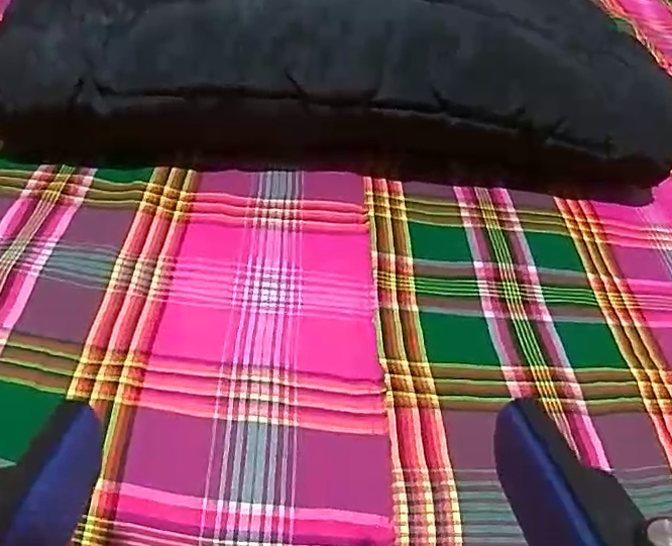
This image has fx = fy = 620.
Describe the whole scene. A brightly colored plaid cloth in pink, green, purple and yellow fills most of the view. A black, soft-looking padded item lies across the top. Two dark gripper fingers with blue inner surfaces reach in from the lower left and lower right.
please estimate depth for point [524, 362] 29cm.
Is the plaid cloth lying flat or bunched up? The plaid cloth is spread out mostly flat, with a few slight ripples.
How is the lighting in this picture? Bright, with dark shadow under the black item.
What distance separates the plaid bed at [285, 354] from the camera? 27cm.
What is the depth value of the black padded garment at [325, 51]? 34cm.
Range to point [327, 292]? 31cm.
